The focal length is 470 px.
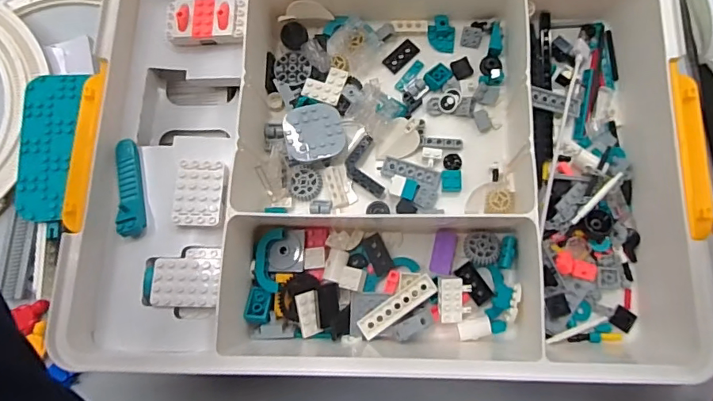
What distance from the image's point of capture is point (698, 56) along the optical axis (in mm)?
386

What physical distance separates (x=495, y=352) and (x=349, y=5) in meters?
0.320

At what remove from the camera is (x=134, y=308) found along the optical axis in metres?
0.335

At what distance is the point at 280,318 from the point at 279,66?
209mm

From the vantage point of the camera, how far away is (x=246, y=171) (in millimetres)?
355

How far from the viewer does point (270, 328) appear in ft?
1.192

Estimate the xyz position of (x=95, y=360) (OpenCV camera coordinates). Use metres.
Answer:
(-0.164, 0.101, 0.319)

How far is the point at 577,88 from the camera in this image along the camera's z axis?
1.212ft

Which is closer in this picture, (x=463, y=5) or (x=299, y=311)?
(x=299, y=311)

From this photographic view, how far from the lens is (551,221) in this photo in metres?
0.357

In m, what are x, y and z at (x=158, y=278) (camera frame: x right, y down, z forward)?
(-0.132, 0.052, 0.332)

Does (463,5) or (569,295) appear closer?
(569,295)

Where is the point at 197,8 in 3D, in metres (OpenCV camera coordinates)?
(-0.121, -0.148, 0.367)

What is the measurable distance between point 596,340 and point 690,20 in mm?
297

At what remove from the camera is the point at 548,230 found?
0.357m

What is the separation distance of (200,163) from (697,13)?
43.5cm

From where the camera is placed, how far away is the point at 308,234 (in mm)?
375

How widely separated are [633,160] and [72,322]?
419 millimetres

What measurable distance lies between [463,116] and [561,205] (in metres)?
0.107

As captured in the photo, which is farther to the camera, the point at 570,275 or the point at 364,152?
the point at 364,152

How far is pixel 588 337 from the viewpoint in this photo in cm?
34.7
